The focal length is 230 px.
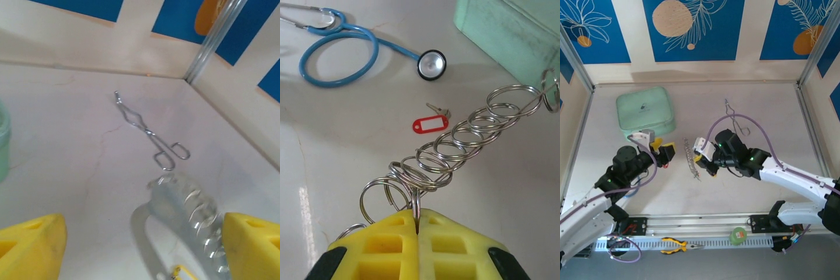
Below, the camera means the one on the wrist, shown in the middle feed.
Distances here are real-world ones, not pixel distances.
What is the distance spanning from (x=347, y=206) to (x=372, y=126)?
0.110 m

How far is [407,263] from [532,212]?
9.87 inches

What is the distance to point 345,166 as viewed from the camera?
0.935ft

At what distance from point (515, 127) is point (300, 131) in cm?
29.4

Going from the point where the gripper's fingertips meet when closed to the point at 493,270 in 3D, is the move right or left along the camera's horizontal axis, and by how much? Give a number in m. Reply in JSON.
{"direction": "right", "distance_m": 0.018}

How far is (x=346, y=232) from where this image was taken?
0.817 feet

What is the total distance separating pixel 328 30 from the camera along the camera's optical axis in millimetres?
389

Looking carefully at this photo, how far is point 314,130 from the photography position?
1.010ft

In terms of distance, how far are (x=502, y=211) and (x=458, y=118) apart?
133mm

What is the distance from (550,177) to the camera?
283mm

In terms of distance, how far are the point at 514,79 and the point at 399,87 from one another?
0.578ft

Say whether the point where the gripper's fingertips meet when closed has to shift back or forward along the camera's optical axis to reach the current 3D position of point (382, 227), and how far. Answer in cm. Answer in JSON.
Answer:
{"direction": "back", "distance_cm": 2.0}

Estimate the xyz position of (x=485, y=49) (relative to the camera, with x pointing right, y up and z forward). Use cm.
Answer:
(10.5, 14.6, 37.2)

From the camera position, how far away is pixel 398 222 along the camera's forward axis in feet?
0.262

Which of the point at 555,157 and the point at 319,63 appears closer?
the point at 555,157

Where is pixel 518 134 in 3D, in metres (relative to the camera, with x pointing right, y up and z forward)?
(0.132, 0.007, 0.310)

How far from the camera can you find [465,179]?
28.0 cm

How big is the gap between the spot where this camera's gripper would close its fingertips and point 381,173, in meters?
0.194

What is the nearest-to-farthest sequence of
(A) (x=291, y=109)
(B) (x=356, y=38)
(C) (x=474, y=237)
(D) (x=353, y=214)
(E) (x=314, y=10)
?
1. (C) (x=474, y=237)
2. (D) (x=353, y=214)
3. (A) (x=291, y=109)
4. (B) (x=356, y=38)
5. (E) (x=314, y=10)

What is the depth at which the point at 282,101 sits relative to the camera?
32.9cm

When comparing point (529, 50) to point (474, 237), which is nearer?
point (474, 237)

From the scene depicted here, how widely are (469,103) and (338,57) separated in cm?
22.5

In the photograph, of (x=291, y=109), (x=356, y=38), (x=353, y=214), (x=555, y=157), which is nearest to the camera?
(x=353, y=214)

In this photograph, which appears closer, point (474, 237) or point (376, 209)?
point (474, 237)

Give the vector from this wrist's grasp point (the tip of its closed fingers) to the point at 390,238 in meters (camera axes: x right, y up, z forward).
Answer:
(-0.008, 0.003, -0.023)

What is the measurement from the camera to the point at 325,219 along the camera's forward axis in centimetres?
25.6

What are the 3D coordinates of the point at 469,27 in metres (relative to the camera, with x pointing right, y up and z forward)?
(0.081, 0.183, 0.373)
